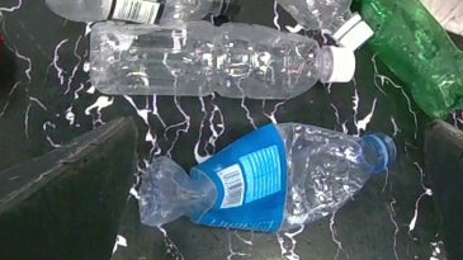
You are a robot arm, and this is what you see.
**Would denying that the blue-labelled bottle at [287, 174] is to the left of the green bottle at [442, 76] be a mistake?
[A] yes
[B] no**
A

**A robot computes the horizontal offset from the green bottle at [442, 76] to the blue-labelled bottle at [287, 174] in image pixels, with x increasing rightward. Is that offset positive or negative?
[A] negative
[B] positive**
A

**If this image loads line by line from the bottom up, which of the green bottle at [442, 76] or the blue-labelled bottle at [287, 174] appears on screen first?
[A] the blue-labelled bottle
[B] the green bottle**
A

